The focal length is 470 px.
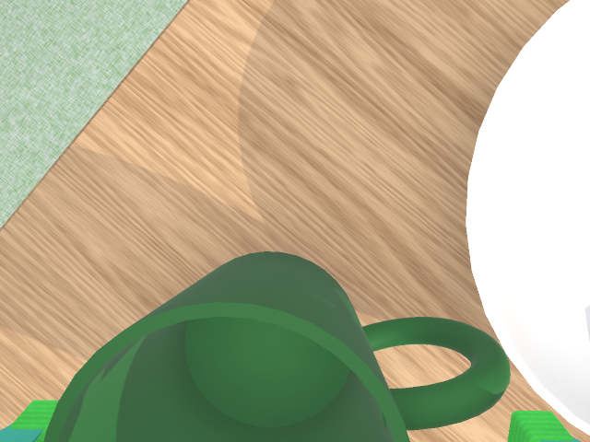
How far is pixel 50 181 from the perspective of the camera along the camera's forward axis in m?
0.208

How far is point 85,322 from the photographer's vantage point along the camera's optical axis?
8.26 inches

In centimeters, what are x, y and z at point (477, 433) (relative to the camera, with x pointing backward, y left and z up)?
(-20.6, -7.9, -9.2)

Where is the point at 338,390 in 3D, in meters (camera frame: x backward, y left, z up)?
(-0.203, -0.019, -0.073)

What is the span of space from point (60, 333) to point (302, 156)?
13.3 centimetres

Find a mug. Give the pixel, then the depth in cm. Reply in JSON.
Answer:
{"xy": [270, 366], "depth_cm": 20.4}

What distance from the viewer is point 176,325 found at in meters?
0.183

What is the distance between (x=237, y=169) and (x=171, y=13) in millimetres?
1086

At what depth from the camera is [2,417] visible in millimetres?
212

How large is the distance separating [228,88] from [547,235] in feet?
0.487

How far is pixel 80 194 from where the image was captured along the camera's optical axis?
0.208 meters

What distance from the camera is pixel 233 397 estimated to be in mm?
205

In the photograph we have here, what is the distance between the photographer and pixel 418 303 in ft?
0.672

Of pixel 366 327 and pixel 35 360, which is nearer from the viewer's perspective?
pixel 366 327

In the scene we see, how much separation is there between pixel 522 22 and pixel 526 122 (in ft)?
0.159

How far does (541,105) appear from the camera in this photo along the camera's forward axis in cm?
18.5

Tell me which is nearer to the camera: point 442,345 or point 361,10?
point 442,345

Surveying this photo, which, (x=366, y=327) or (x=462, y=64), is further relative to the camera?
(x=462, y=64)
